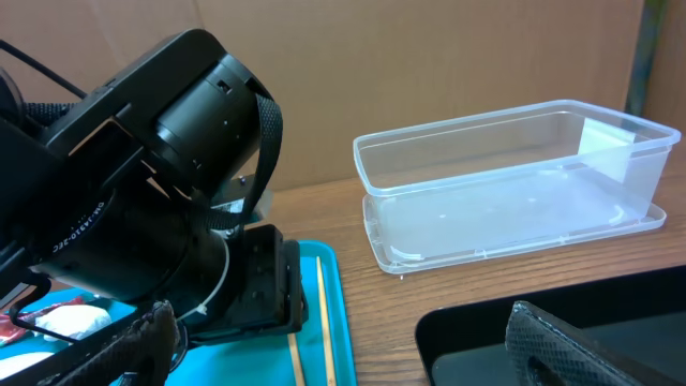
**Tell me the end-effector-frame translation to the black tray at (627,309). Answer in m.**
right 0.229, down 0.129, forward 0.141

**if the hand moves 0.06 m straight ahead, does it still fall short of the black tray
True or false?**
True.

